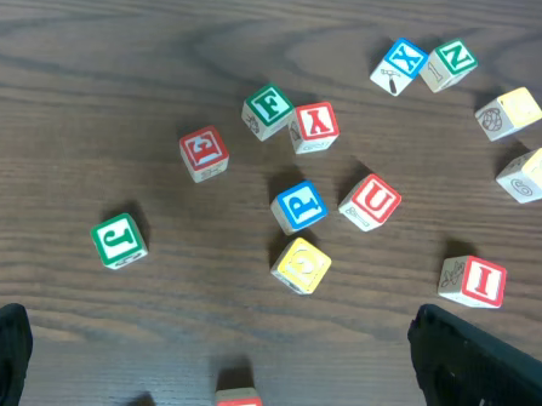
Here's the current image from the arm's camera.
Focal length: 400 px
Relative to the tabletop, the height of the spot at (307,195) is three centimetres.
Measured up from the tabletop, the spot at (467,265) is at three centimetres.
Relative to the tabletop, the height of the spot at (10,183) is zero centimetres.
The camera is thirty-one centimetres above the tabletop.
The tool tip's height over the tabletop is twenty-one centimetres.
